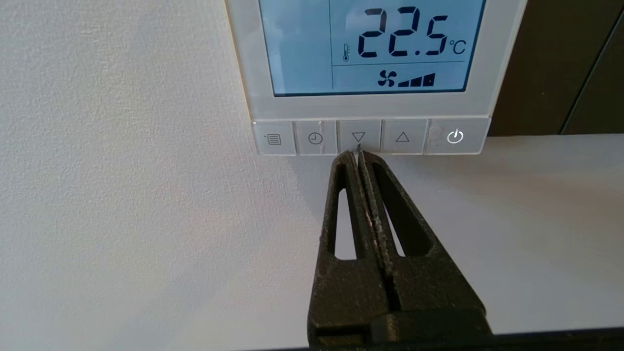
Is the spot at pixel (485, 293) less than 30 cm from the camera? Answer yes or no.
yes

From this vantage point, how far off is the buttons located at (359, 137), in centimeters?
11.9 cm

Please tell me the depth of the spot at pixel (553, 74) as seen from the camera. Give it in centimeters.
10.4 cm

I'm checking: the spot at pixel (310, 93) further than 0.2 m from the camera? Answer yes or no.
no

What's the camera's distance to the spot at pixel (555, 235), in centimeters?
16.0 cm

